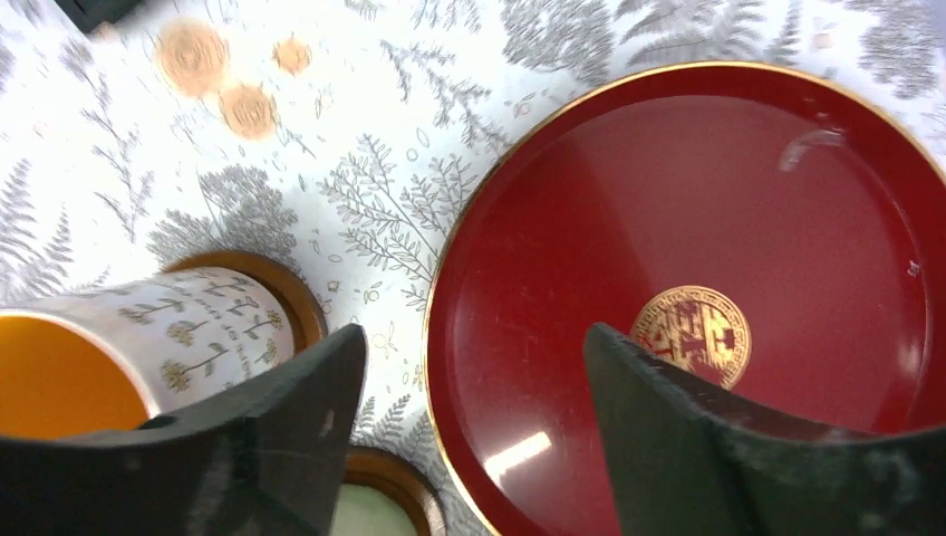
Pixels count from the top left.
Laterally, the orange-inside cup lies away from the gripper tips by 13.4cm left.
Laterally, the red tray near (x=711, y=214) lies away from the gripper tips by 13.0cm right.
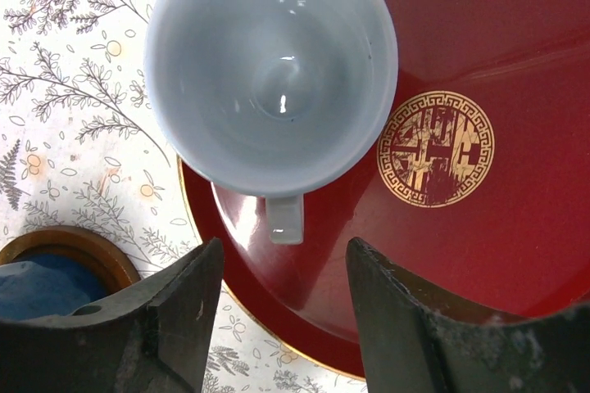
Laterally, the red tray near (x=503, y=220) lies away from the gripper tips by 13.8cm right.
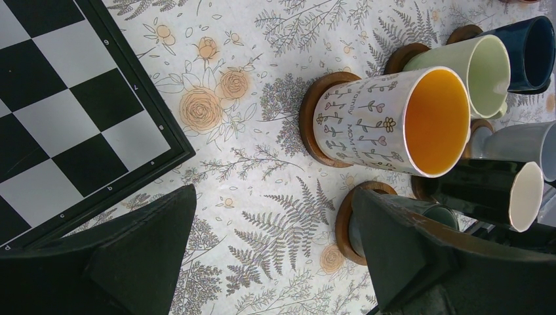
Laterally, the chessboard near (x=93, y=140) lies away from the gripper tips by 13.5cm left.
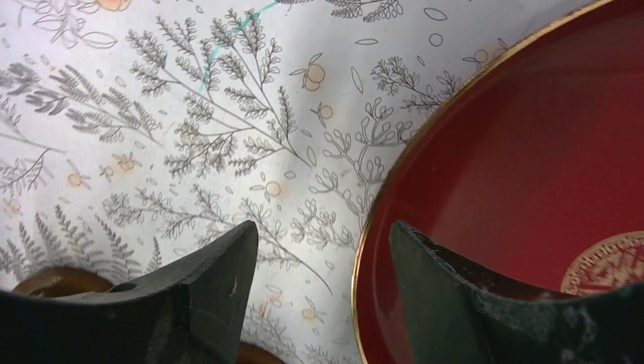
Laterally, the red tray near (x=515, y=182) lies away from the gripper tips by 9.7cm right.
